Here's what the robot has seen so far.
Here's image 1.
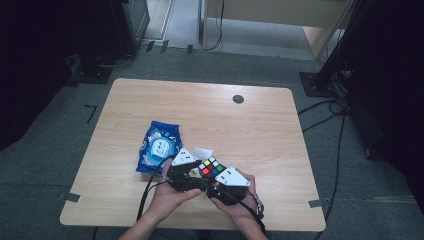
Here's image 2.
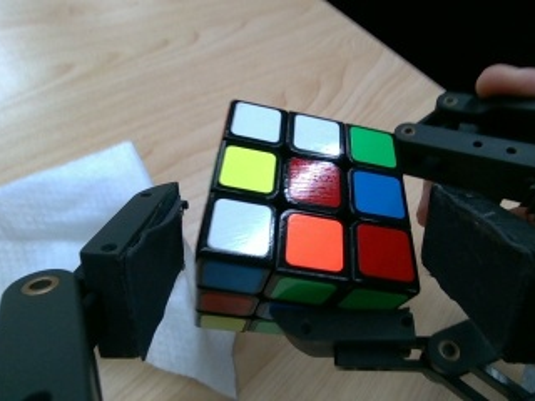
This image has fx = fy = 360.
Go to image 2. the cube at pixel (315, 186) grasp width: 5.4 cm
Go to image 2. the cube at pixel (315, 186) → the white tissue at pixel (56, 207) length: 12.8 cm
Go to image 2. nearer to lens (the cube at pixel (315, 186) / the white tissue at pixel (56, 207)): The cube
